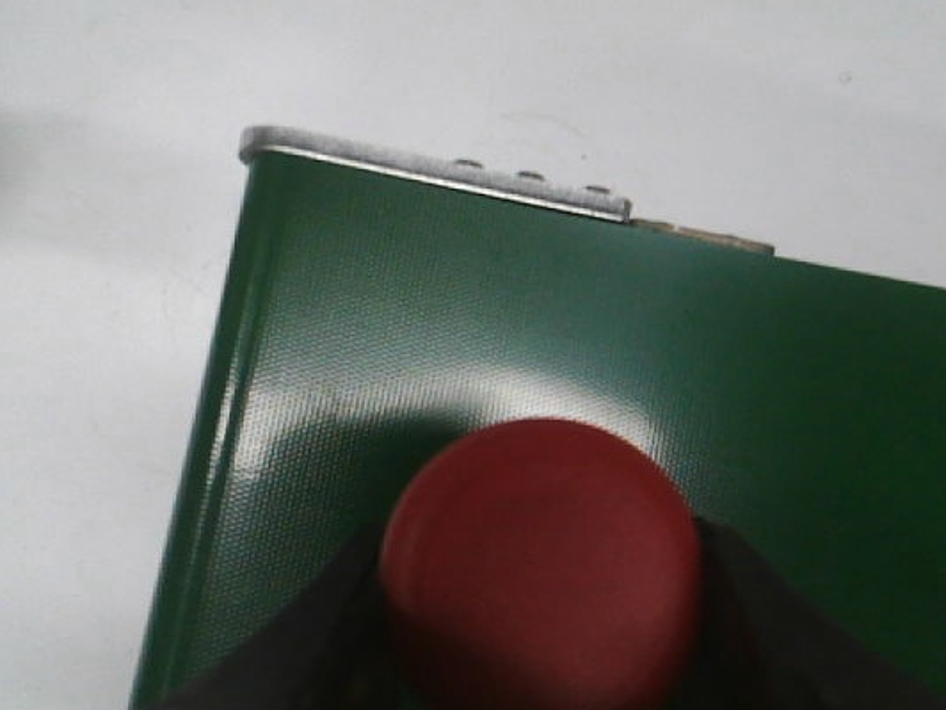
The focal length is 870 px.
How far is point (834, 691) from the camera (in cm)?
7.3
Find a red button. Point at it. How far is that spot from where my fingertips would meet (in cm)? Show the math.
Where the fingertips would meet: pixel (537, 636), depth ≈ 11.6 cm
Red button: pixel (541, 556), depth ≈ 9.5 cm
Forward = object depth − fingertip depth = 9.5 − 11.6 = -2.1 cm
Right of the fingertips ≈ 0.1 cm
Down from the fingertips ≈ -1.5 cm
Total distance = √(forward² + right² + down²) = √((-2.1)² + 0.1² + (-1.5)²) = 2.6 cm
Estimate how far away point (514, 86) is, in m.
0.254
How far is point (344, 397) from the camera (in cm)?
17.5
